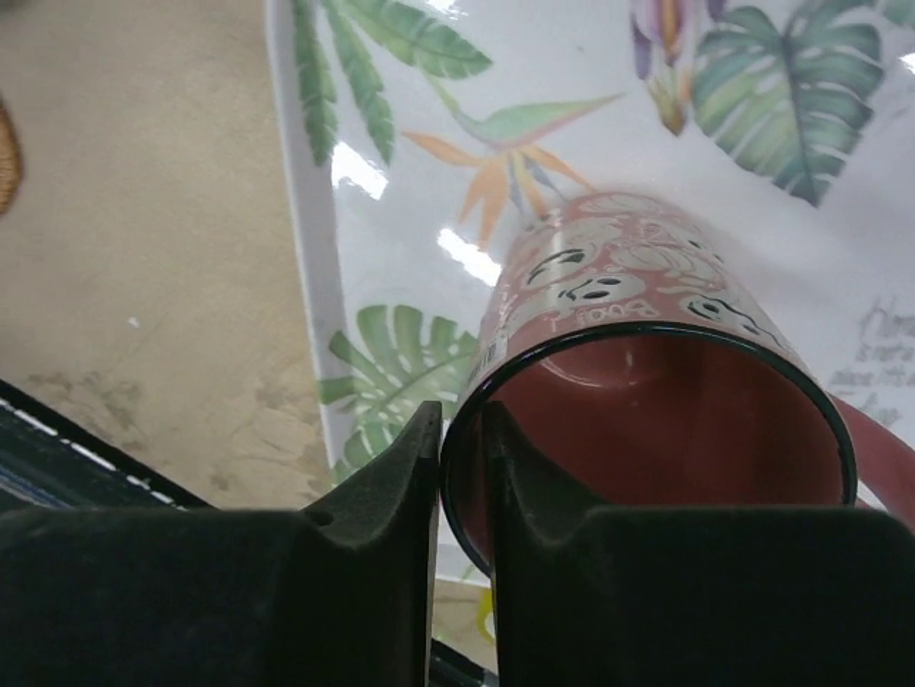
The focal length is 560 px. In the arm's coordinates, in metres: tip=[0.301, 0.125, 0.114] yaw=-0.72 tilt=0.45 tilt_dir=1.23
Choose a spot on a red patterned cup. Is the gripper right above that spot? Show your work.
Red patterned cup: pixel (631, 357)
Going straight down, the gripper lands at: (462, 410)
Offset right in the picture ≈ 0.050 m
Offset up in the picture ≈ -0.013 m, ignoring height (the point only appears above the landing spot because of the viewpoint)
Picture right, in the arm's axes = (cos(yaw), sin(yaw)) = (cos(-0.72), sin(-0.72)) = (0.752, -0.659)
Picture up, in the arm's axes = (-sin(yaw), cos(yaw)) = (0.659, 0.752)
Move = offset right × picture right + offset up × picture up = 0.050 × (0.752, -0.659) + (-0.013) × (0.659, 0.752) = (0.029, -0.043) m
Goal = tip + move = (0.301, 0.125) + (0.029, -0.043) = (0.330, 0.082) m
Length of the move = √(0.029² + (-0.043)²) = 0.052 m
Lined up (within 0.02 m)? 0.052 ≥ 0.02, so no
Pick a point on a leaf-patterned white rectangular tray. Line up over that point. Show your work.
Leaf-patterned white rectangular tray: pixel (443, 120)
Going straight down, the gripper lands at: (462, 410)
Offset right in the picture ≈ -0.025 m
Offset up in the picture ≈ 0.063 m
Picture right, in the arm's axes = (cos(yaw), sin(yaw)) = (cos(-0.72), sin(-0.72)) = (0.752, -0.659)
Picture up, in the arm's axes = (-sin(yaw), cos(yaw)) = (0.659, 0.752)
Move = offset right × picture right + offset up × picture up = -0.025 × (0.752, -0.659) + 0.063 × (0.659, 0.752) = (0.023, 0.064) m
Goal = tip + move = (0.301, 0.125) + (0.023, 0.064) = (0.324, 0.189) m
Length of the move = √(0.023² + 0.064²) = 0.068 m
Lined up before moving (within 0.02 m)? 0.068 ≥ 0.02, so no
